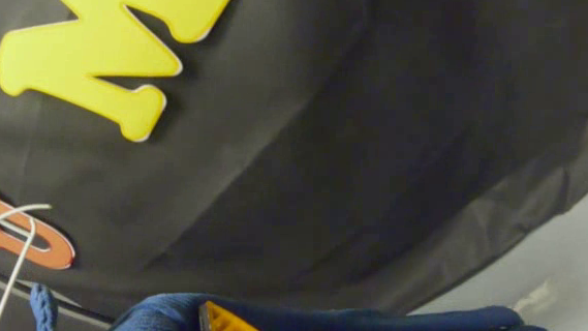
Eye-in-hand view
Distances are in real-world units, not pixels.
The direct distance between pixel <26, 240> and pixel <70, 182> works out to 0.323 metres.
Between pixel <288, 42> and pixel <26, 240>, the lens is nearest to pixel <288, 42>.
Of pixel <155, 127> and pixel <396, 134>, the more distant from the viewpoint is pixel <396, 134>.
